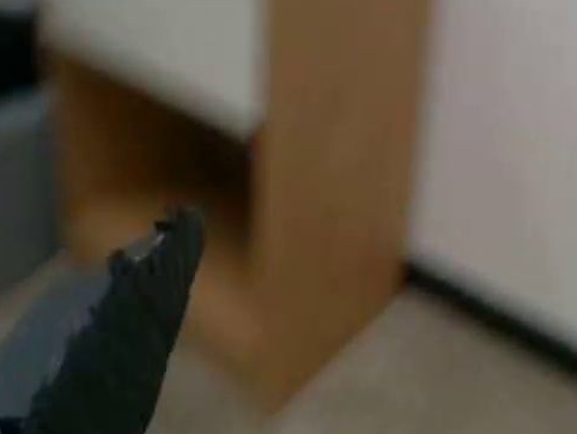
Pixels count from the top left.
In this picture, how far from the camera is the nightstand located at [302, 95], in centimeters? 62.4 centimeters.
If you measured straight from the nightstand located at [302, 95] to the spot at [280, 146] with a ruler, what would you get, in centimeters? That's roughly 4.8 centimeters.
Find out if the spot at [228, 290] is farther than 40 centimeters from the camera yes
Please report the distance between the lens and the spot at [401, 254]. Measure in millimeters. The camera is 880 millimeters from the spot at [401, 254].
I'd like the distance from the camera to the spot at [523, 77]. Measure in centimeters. The spot at [523, 77] sits about 72.0 centimeters away.
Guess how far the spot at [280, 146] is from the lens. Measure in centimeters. The spot at [280, 146] sits about 61.7 centimeters away.
